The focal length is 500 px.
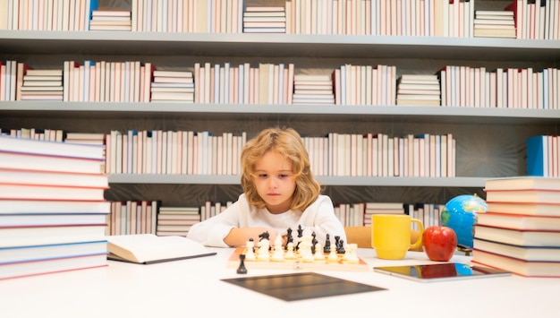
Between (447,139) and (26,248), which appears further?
(447,139)

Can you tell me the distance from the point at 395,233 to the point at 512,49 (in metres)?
2.16

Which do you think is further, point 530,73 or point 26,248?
point 530,73

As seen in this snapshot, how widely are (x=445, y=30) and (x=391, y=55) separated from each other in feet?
1.18

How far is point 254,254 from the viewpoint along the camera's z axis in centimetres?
104

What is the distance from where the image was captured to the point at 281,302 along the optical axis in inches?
26.4

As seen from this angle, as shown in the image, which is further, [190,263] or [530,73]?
[530,73]

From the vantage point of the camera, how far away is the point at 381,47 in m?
2.87

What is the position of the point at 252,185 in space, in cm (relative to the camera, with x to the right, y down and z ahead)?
(-11, 11, 206)

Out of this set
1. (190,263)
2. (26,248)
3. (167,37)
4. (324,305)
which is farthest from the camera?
(167,37)

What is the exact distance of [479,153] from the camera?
319cm

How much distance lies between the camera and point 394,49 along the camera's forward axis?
2.92 metres

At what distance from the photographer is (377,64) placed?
314 cm

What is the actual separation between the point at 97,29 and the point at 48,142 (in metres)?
2.07

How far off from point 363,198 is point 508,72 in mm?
1112

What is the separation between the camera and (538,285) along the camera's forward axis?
87 centimetres

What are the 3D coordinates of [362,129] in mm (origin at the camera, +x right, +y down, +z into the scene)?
(515, -184, 3117)

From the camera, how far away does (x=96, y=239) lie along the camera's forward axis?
1012 mm

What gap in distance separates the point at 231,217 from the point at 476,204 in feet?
3.08

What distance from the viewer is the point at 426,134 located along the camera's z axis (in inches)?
114

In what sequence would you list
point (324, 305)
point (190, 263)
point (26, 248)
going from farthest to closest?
point (190, 263) > point (26, 248) > point (324, 305)

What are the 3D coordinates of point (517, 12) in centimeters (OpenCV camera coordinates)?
(136, -84, 287)

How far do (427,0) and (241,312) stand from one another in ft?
8.64
